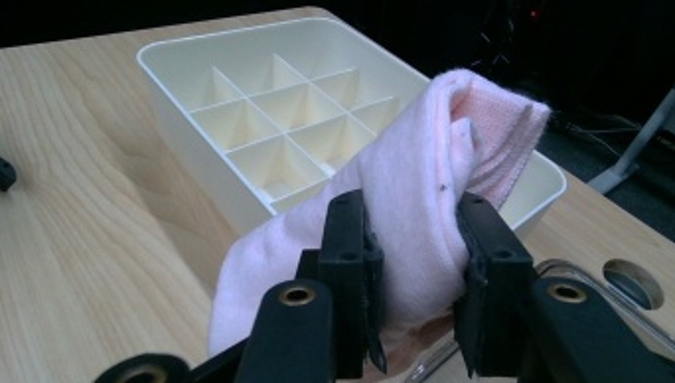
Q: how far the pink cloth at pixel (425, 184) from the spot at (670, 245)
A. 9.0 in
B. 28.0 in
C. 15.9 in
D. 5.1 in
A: C
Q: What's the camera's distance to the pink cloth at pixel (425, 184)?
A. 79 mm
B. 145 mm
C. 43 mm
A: A
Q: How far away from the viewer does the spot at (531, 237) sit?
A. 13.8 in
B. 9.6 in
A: A
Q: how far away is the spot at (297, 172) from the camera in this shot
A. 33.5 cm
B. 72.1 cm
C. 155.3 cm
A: A
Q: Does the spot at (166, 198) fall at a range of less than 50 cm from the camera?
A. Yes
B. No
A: A
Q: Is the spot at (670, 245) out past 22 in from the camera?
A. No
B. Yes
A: A
